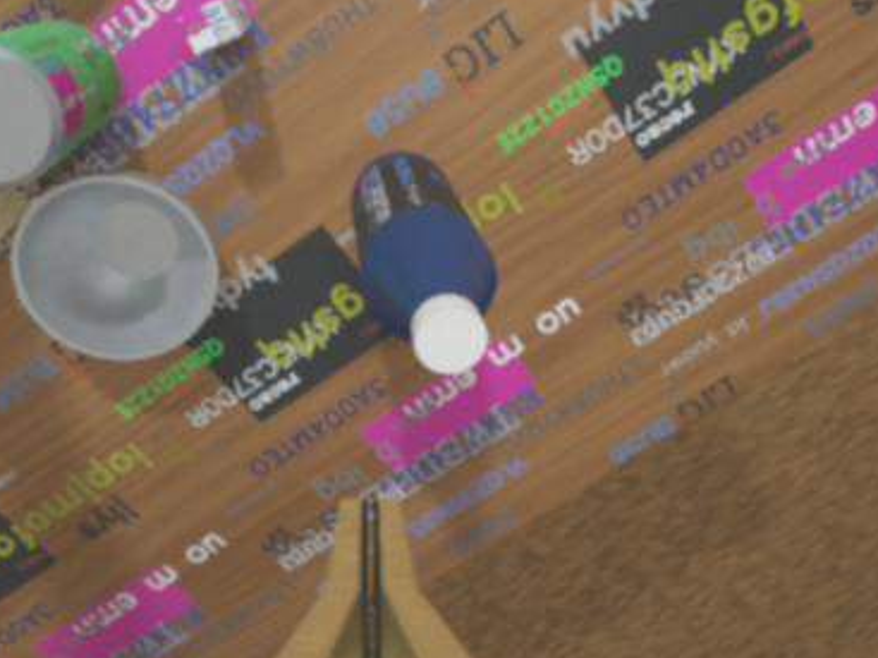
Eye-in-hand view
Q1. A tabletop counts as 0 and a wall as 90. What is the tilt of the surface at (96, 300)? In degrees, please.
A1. 51

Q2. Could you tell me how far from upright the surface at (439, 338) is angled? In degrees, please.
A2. 90

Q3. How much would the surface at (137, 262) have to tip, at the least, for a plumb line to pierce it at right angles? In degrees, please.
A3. 0

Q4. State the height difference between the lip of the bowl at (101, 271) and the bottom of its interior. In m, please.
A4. 0.05

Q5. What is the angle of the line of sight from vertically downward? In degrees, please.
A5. 28

